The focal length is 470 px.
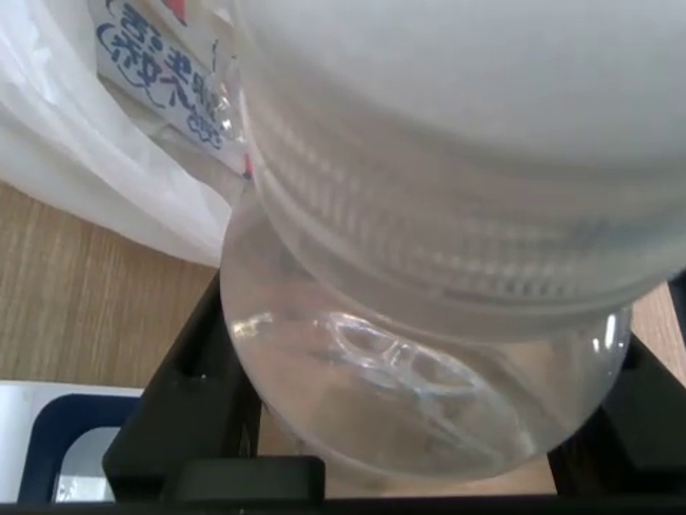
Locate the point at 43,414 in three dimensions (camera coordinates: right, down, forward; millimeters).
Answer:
(-96, 50, 149)

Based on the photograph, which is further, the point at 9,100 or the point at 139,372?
the point at 139,372

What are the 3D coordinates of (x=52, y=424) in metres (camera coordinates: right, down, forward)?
(-0.094, 0.054, 0.150)

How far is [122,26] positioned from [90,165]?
146mm

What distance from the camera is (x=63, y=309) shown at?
8.49 inches

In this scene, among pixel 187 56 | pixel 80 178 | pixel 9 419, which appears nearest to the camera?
pixel 9 419

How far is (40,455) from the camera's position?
0.146 meters

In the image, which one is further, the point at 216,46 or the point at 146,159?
the point at 216,46

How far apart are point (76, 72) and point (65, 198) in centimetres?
6.9

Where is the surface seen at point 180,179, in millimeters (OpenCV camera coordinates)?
(-68, -33, 196)

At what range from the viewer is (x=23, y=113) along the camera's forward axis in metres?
0.163

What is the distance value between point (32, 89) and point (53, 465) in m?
0.124

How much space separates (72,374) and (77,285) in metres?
0.041

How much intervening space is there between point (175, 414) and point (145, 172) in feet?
0.423

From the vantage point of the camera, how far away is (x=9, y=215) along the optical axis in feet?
0.661

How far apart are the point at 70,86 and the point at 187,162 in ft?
0.486

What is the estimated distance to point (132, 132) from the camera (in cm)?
17.5

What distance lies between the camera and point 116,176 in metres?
0.177

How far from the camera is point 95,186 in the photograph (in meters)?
0.195

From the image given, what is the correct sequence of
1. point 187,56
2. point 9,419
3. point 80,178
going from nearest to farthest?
point 9,419
point 80,178
point 187,56

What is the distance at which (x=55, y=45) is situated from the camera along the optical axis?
0.152 m

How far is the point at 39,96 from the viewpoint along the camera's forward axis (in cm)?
15.7
